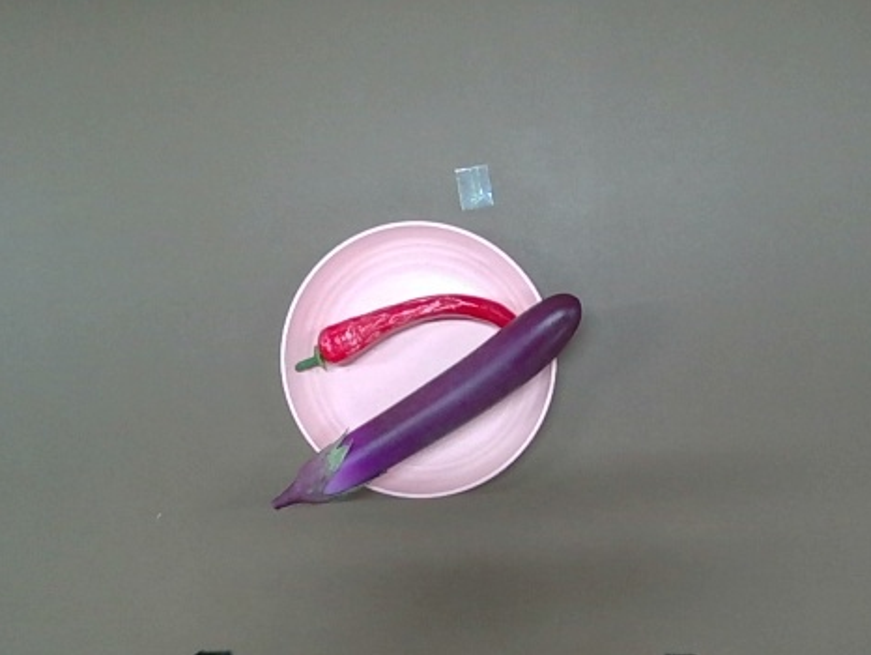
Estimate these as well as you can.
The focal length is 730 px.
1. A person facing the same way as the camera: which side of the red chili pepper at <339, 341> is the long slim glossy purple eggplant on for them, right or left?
right
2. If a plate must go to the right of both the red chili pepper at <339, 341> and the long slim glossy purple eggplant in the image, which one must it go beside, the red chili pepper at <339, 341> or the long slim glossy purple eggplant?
the long slim glossy purple eggplant
